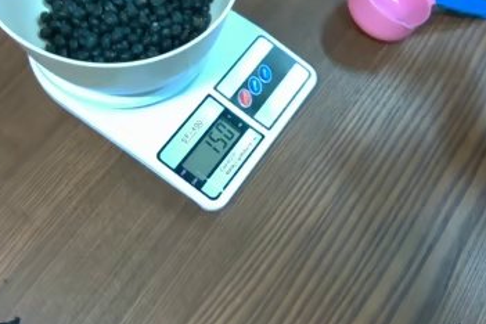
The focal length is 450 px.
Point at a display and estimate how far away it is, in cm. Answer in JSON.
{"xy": [220, 139], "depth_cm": 34.2}
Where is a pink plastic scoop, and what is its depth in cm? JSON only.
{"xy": [392, 0], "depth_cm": 40.4}
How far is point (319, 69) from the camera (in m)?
0.394
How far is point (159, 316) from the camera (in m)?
0.315
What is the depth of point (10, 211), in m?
0.326
